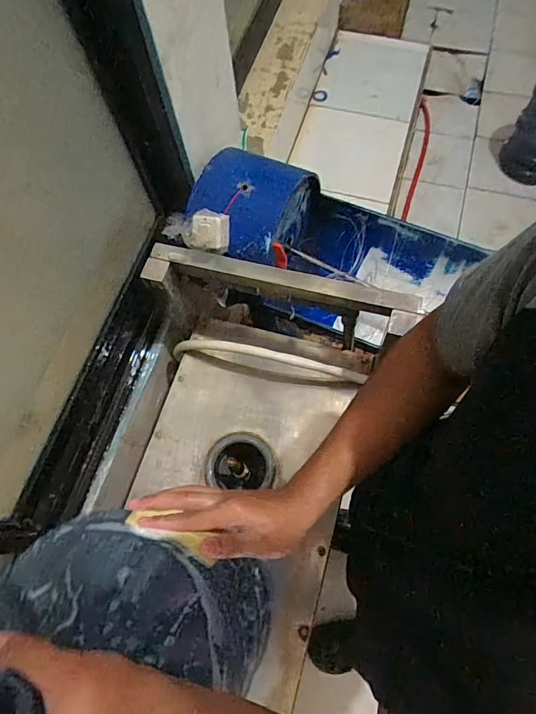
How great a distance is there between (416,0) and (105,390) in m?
2.59

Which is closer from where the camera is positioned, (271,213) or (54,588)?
(54,588)

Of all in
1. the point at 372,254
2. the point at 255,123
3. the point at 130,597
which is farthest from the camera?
the point at 255,123

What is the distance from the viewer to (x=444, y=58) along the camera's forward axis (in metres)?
2.12

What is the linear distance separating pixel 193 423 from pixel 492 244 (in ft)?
5.09

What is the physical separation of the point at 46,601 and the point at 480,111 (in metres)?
2.40

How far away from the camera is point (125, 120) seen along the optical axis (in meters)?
0.70

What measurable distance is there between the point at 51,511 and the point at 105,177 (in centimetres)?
58.8

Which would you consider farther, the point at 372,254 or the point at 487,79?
the point at 487,79

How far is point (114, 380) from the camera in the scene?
856 millimetres

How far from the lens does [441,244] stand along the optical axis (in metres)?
0.94

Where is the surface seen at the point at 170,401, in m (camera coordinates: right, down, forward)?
(-0.186, 0.085, 0.829)

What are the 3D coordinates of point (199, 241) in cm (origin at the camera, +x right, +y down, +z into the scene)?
(-12.4, -21.0, 79.3)

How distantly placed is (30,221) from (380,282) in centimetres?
72.7

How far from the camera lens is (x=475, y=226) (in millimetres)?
1834

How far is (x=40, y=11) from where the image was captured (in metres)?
0.53

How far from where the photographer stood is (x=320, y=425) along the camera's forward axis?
0.80 meters

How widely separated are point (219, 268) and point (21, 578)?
1.588 ft

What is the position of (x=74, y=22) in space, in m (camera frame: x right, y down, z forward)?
(-0.244, -0.422, 0.550)

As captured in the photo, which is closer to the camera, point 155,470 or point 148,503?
point 148,503

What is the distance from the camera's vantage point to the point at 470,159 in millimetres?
1923

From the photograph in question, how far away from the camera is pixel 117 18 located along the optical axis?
563 mm

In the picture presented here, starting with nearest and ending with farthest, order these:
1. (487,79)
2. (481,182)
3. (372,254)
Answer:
(372,254), (481,182), (487,79)
